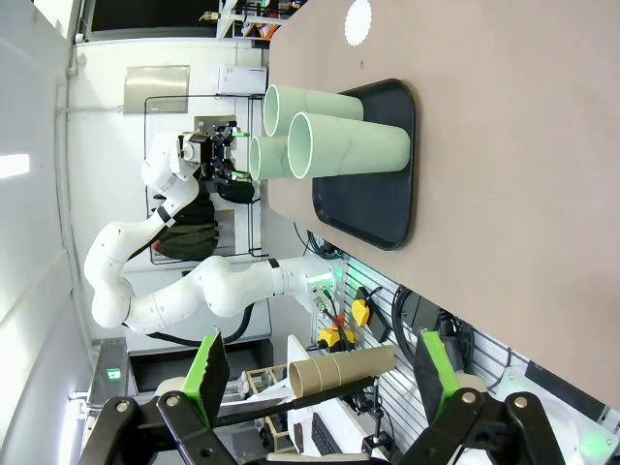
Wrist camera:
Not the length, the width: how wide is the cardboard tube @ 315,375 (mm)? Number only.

71

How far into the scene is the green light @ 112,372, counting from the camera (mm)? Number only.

4029

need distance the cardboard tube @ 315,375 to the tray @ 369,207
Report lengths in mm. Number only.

382

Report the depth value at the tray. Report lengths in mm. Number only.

590

